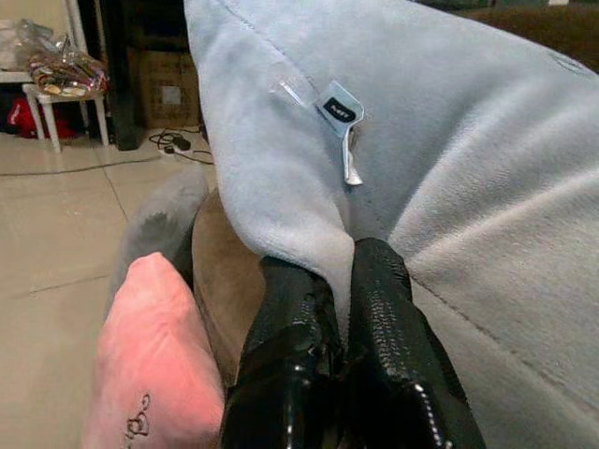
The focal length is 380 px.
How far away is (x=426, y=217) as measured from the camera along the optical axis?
97 mm

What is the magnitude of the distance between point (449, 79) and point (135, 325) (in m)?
0.412

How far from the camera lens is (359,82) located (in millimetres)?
113

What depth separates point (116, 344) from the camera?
0.414 metres

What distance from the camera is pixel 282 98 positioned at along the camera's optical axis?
116 mm

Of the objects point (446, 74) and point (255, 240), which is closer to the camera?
point (255, 240)

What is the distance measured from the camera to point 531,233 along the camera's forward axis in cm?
8.1

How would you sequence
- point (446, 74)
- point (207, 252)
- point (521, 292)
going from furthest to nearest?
point (207, 252)
point (446, 74)
point (521, 292)

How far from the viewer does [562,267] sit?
0.075 m

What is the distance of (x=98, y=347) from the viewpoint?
45.1 centimetres

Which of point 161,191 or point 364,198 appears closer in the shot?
point 364,198

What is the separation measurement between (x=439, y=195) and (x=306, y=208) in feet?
0.111

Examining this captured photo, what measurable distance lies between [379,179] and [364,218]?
0.039 ft

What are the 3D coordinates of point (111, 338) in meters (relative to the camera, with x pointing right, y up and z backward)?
(-0.211, -0.130, -0.427)

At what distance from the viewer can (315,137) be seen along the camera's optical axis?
11.0 centimetres

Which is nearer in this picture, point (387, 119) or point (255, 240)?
point (255, 240)

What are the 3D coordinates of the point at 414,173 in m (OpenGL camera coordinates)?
(0.031, 0.013, -0.102)

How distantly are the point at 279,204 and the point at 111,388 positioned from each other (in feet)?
1.288

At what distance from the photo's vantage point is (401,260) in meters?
0.087

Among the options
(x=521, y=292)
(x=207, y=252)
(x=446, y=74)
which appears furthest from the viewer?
(x=207, y=252)

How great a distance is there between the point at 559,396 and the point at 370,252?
0.044m

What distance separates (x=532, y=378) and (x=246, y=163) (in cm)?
7.8

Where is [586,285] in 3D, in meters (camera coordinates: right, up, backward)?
(0.055, -0.012, -0.072)
